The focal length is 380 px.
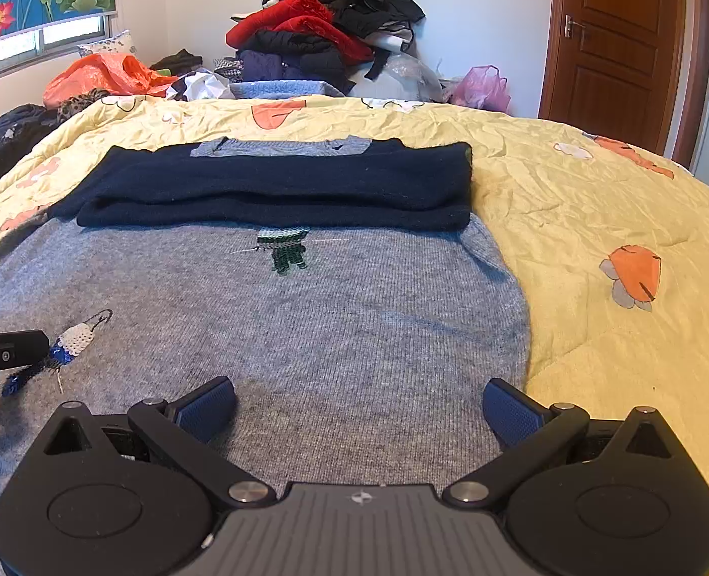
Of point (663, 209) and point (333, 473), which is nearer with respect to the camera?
point (333, 473)

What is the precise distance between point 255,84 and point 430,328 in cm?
87.1

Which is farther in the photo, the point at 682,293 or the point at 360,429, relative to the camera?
the point at 682,293

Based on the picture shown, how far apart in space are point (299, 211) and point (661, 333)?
0.248 meters

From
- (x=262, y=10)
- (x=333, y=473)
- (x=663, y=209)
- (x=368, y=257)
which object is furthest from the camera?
(x=262, y=10)

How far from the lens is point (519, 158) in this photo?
38.1 centimetres

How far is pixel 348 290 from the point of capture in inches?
7.50

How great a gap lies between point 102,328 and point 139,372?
48 mm

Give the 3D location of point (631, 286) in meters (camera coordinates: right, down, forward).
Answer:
(0.178, -0.002, 0.194)

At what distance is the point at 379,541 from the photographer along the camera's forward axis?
0.043m

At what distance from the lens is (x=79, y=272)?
8.09 inches

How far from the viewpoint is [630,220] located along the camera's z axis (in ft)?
0.900

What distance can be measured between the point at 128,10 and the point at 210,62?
0.800m

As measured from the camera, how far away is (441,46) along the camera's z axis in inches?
72.07

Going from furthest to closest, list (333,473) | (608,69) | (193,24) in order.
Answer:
(193,24)
(608,69)
(333,473)

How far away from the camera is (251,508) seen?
5.2 cm

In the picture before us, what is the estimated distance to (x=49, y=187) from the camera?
0.357 metres

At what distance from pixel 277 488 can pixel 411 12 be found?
7.519 ft

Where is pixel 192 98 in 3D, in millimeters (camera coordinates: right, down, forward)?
(-380, -444, 738)

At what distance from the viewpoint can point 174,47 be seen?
7.185ft

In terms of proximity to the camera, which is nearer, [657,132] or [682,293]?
[682,293]

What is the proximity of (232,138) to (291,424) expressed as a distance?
0.396 metres

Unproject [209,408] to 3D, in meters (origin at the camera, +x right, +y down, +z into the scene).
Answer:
(-0.047, 0.039, 0.111)
